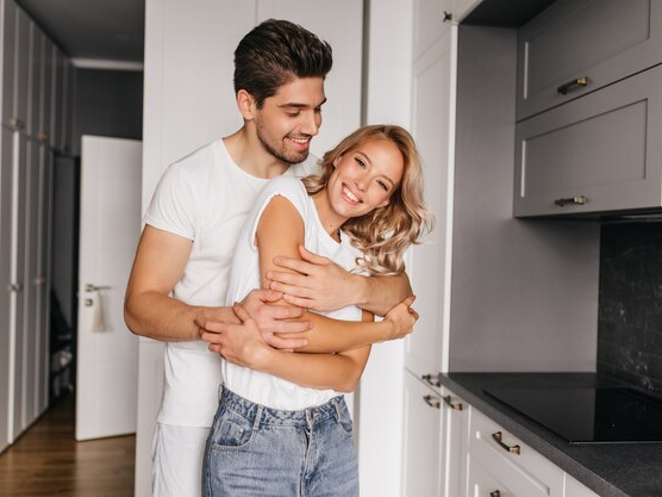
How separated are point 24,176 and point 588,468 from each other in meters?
4.23

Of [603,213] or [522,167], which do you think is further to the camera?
[522,167]

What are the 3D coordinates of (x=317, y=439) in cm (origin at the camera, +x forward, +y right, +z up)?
(141, -3, -38)

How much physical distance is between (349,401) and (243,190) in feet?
5.45

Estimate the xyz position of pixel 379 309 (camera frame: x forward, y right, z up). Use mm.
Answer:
(1554, 107, -135)

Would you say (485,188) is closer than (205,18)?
Yes

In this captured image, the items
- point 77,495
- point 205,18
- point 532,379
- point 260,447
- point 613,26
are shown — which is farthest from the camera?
point 77,495

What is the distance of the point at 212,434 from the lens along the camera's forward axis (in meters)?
1.39

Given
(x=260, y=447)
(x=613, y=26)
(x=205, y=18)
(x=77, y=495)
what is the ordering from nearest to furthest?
(x=260, y=447) < (x=613, y=26) < (x=205, y=18) < (x=77, y=495)

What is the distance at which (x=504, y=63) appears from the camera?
255cm

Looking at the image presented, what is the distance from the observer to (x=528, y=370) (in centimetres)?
256

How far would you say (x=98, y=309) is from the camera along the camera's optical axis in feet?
15.6

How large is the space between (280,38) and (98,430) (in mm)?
3912

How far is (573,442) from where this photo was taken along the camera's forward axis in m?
1.62

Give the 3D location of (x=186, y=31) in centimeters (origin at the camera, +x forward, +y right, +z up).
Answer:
(305, -63, 94)

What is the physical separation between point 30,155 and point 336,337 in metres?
4.04

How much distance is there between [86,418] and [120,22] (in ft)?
9.14

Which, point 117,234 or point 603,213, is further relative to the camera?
point 117,234

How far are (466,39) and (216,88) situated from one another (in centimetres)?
112

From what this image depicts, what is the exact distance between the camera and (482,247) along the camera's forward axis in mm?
2524

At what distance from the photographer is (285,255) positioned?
4.50 ft

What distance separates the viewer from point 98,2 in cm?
466

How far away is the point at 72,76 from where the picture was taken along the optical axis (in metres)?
6.10
